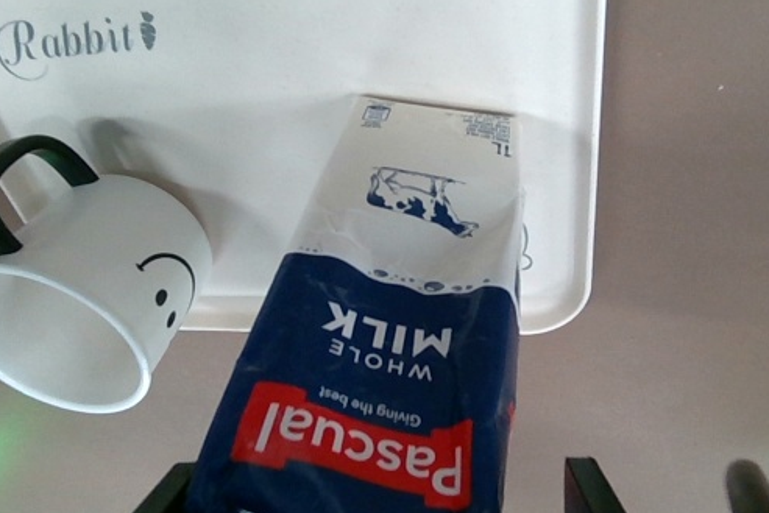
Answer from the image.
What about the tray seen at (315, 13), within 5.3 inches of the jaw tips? No
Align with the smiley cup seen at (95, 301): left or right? Should be left.
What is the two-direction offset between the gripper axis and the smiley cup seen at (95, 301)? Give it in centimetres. You'd move 12.7 centimetres to the left and 2.7 centimetres up.
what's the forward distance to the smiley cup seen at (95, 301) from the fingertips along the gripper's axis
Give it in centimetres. 9.3 centimetres from the fingertips.
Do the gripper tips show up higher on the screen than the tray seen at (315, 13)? No.
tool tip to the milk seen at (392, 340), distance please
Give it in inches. roughly 1.4 inches
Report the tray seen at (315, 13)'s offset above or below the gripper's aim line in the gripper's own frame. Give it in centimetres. The gripper's vertical error to the tray seen at (315, 13), expressed in its own frame, is 14.7 centimetres up.
